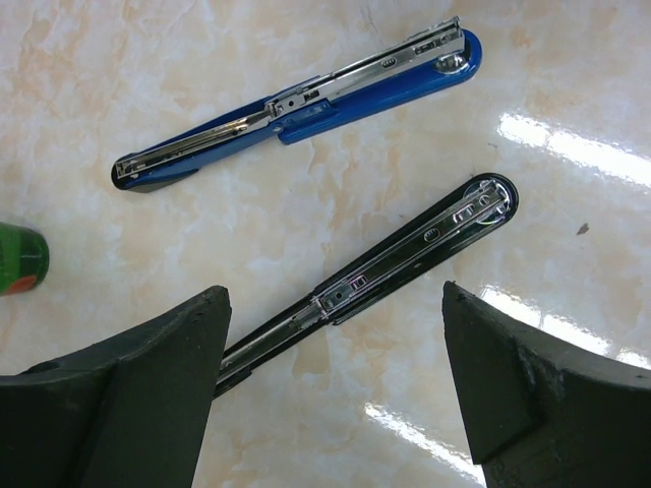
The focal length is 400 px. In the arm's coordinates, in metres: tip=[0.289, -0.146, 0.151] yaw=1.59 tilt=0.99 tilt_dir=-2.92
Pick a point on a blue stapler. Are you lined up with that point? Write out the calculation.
Blue stapler: pixel (437, 58)
Going straight down, the gripper lands at: (386, 289)
Error right in the image ≈ 0.037 m
Error up in the image ≈ 0.147 m
Image right, in the arm's axes = (cos(yaw), sin(yaw)) = (cos(1.59), sin(1.59)) = (-0.019, 1.000)
Image up, in the arm's axes = (-sin(yaw), cos(yaw)) = (-1.000, -0.019)
Move = error right × image right + error up × image up = 0.037 × (-0.019, 1.000) + 0.147 × (-1.000, -0.019) = (-0.148, 0.034) m
New position = tip + move = (0.289, -0.146) + (-0.148, 0.034) = (0.141, -0.112) m
Length of the move = √((-0.148)² + 0.034²) = 0.152 m
Lined up (within 0.02 m)? 0.152 ≥ 0.02, so no
